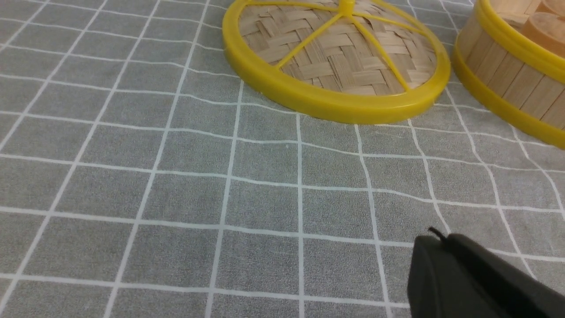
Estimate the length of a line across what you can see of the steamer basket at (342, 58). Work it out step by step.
Real span: about 21.1 cm
Edges: (230, 61), (448, 61)
Span in pixels = 448 - 230 = 218 px
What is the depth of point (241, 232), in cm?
23.8
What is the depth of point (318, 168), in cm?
28.4
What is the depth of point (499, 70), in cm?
35.5
